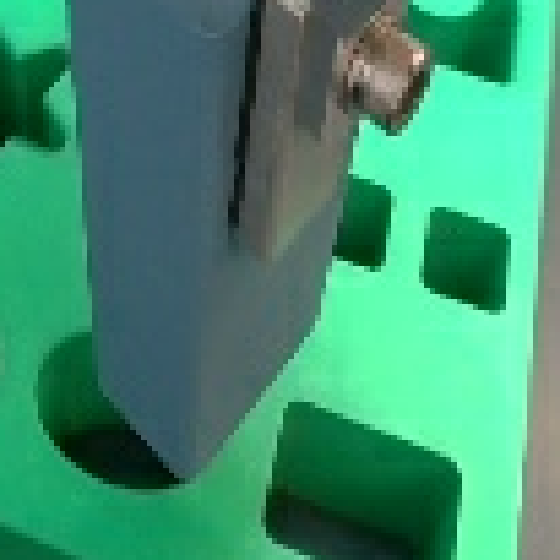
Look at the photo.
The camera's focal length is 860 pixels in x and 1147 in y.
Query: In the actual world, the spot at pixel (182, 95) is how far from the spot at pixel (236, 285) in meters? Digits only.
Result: 0.04
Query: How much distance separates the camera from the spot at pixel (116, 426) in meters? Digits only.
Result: 0.30
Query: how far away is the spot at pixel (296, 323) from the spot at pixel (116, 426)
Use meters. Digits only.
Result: 0.13
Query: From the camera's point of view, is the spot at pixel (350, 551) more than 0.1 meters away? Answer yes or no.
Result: yes
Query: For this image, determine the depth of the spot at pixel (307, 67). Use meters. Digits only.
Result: 0.11
